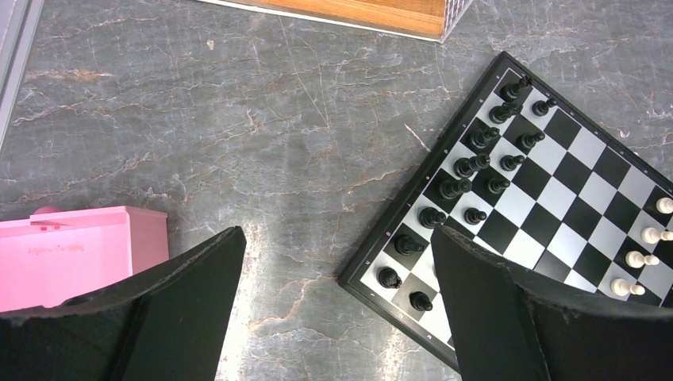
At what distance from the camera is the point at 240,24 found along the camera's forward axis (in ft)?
1.08

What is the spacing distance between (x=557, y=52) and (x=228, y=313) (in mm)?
412

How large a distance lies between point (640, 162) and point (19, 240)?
0.58 meters

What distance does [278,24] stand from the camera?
0.33m

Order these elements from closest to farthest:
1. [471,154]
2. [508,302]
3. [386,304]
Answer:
1. [508,302]
2. [386,304]
3. [471,154]

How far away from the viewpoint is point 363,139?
33.0cm

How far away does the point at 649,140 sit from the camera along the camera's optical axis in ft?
1.21

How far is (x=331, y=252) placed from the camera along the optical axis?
0.32 meters

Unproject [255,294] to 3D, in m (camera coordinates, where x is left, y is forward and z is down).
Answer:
(0.077, 0.303, 0.091)

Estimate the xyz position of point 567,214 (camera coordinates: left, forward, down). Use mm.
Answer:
(-218, 328, 23)

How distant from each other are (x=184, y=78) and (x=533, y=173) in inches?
13.50

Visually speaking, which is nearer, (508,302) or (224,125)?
(508,302)

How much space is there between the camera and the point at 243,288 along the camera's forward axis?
30.2cm

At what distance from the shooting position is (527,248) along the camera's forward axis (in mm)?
319

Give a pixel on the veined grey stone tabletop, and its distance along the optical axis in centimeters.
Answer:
[237,120], 31.8 centimeters

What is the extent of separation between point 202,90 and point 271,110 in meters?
0.07

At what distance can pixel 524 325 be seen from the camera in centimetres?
7.8

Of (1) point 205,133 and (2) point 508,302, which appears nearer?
(2) point 508,302
